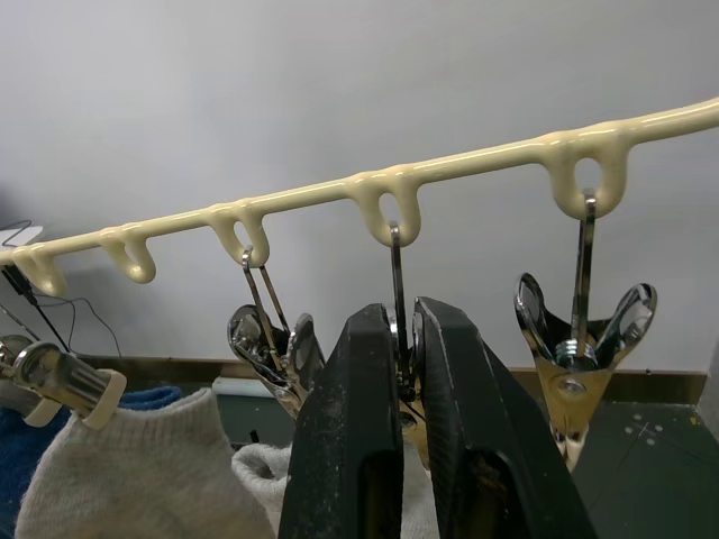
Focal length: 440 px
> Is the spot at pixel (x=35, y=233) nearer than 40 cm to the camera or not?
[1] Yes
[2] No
2
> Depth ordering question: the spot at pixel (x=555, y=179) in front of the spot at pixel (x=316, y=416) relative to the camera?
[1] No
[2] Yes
1
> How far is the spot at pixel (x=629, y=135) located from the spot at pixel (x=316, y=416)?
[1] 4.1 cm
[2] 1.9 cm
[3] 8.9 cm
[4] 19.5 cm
3
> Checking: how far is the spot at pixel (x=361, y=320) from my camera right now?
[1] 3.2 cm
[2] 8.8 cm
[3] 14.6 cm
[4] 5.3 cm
2
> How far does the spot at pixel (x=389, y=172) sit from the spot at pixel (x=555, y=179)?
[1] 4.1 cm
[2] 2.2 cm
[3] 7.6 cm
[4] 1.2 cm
1
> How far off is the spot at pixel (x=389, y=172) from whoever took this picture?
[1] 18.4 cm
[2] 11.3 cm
2
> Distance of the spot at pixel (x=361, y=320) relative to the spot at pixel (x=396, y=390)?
2.1 cm
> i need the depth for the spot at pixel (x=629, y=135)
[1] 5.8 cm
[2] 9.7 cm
2
